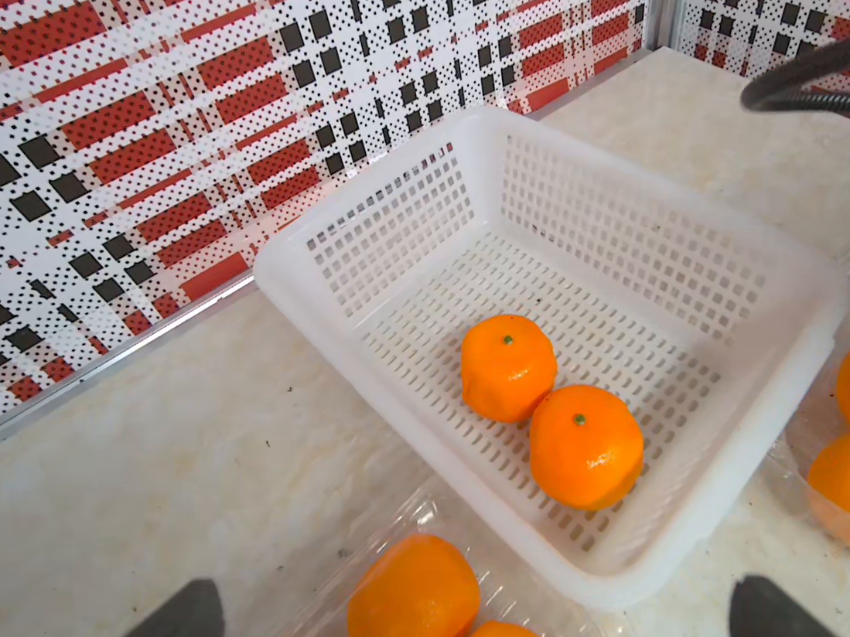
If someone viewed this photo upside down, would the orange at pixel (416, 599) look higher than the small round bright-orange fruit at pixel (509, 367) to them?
Yes
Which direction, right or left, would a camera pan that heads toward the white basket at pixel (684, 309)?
Right
